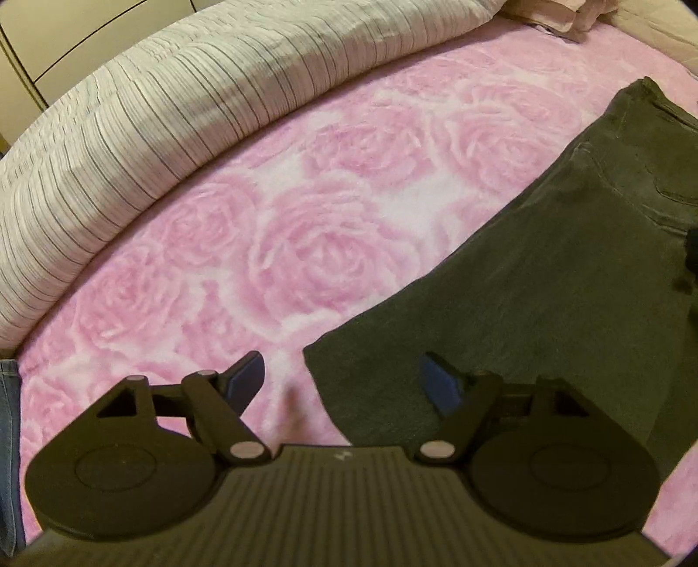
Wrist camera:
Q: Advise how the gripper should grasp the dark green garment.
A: Pinch a loose edge or corner.
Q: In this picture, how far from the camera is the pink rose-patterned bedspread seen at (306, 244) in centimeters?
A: The camera sees the pink rose-patterned bedspread seen at (306, 244) at a depth of 22.0 cm.
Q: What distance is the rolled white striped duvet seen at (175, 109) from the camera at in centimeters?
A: The picture puts the rolled white striped duvet seen at (175, 109) at a depth of 22.6 cm.
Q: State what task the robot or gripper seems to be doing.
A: It seems to be handling clothes on a bed, perhaps to fold or tidy them.
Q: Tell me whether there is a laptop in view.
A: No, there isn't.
